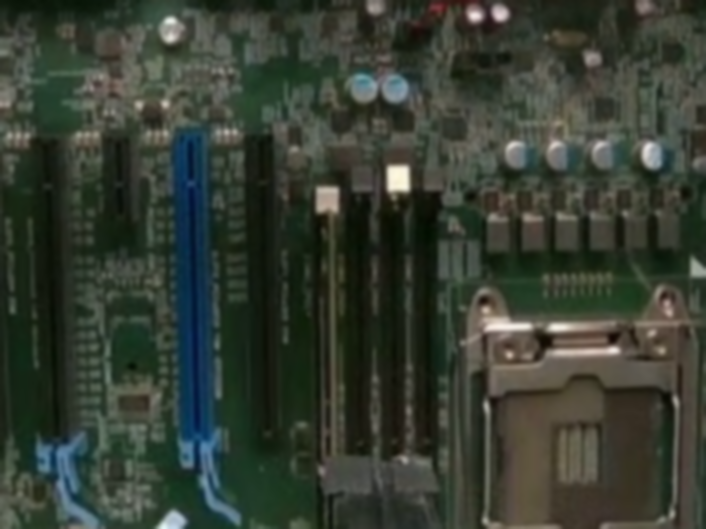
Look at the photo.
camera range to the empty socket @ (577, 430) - 11.6in
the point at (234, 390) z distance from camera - 11.3in
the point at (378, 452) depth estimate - 11.4in
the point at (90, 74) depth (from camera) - 10.6in
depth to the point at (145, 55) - 10.6in
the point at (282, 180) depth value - 11.0in
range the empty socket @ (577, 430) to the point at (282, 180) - 4.7in
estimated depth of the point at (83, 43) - 10.5in
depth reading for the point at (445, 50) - 10.9in
